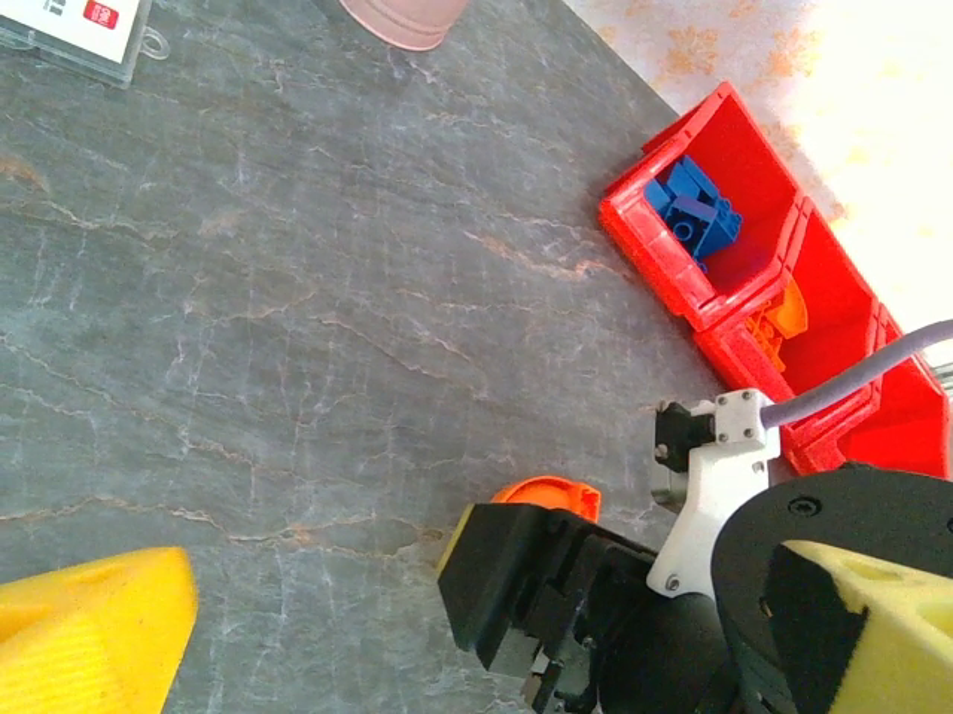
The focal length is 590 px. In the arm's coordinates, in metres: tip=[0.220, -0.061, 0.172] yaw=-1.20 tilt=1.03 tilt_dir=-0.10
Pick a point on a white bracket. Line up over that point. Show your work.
White bracket: pixel (725, 467)
Where the gripper would land: (215, 597)
Gap right in the picture ≈ 0.134 m
Gap up in the picture ≈ 0.041 m
Picture right, in the arm's axes = (cos(yaw), sin(yaw)) = (cos(-1.20), sin(-1.20)) = (0.362, -0.932)
Picture up, in the arm's axes = (-sin(yaw), cos(yaw)) = (0.932, 0.362)
Move = gap right * picture right + gap up * picture up = 0.134 * (0.362, -0.932) + 0.041 * (0.932, 0.362) = (0.087, -0.110) m
New position = tip + move = (0.220, -0.061) + (0.087, -0.110) = (0.307, -0.171) m
Length of the move = sqrt(0.087^2 + (-0.110)^2) = 0.140 m
Lined up before moving (within 0.02 m)? 0.140 >= 0.02, so no
